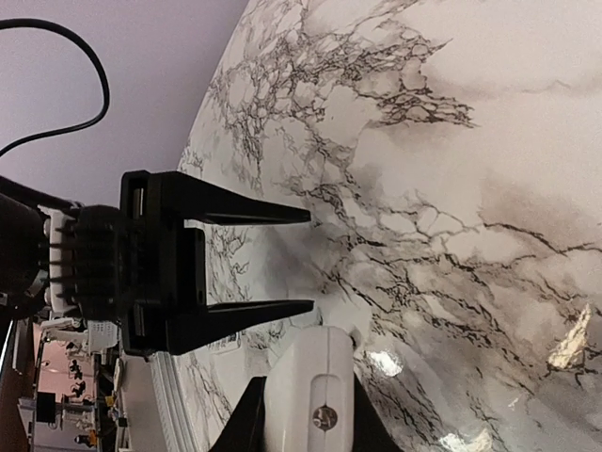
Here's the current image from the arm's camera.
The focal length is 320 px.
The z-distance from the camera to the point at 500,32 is 12 centimeters.
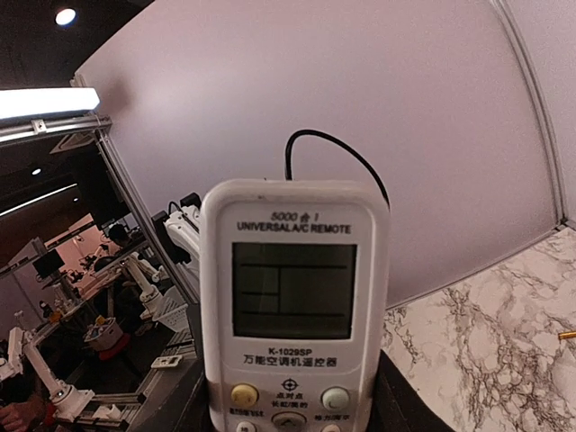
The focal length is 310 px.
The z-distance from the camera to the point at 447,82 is 57 centimeters.
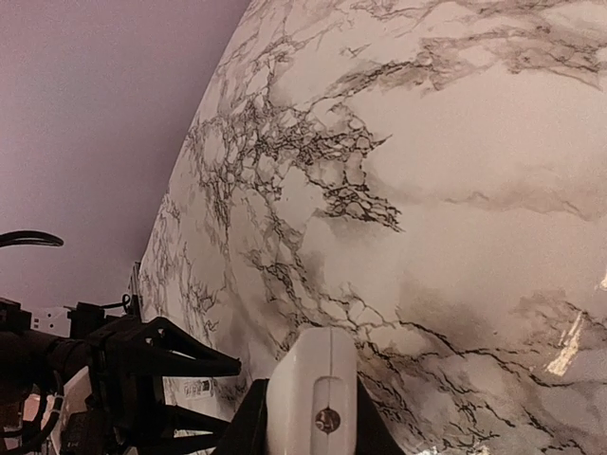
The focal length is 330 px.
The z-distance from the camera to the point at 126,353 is 18 centimeters.
